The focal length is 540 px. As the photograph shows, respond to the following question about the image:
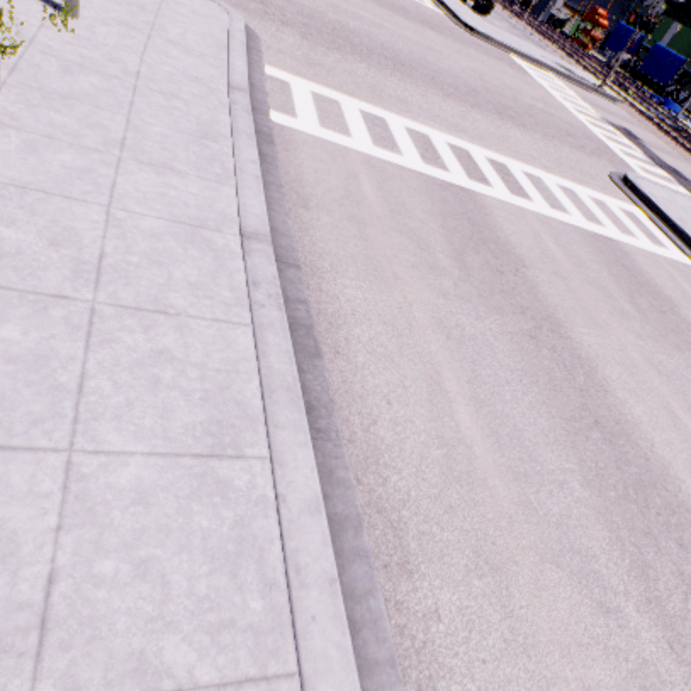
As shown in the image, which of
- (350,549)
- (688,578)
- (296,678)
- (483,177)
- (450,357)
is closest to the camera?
(296,678)

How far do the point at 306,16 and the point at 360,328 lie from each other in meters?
13.9

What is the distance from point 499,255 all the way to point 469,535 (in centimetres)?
565

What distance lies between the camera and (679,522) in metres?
5.39

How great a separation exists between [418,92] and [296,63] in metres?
3.91

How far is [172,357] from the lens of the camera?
4.27 metres

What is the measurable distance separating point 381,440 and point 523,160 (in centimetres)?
1152

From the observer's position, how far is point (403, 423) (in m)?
5.03

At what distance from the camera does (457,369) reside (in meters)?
6.00

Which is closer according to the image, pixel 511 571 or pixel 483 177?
pixel 511 571

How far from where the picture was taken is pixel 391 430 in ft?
16.1

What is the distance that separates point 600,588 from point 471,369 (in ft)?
8.55

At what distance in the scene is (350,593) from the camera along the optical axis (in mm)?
3499

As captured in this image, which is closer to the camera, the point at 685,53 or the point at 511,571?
the point at 511,571

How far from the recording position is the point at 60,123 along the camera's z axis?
6280 mm

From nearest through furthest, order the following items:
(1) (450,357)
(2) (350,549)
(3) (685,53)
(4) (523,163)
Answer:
(2) (350,549) → (1) (450,357) → (4) (523,163) → (3) (685,53)

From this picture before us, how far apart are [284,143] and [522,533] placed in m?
6.94

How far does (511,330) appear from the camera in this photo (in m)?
7.13

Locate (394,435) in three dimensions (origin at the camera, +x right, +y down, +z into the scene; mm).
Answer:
(456, 830, 4868)

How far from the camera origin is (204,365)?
14.2ft

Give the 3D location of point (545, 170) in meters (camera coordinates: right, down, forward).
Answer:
(5.18, -4.45, 14.07)

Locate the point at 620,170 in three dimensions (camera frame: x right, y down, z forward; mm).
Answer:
(9103, -5710, 17879)

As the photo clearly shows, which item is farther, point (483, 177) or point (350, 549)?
point (483, 177)
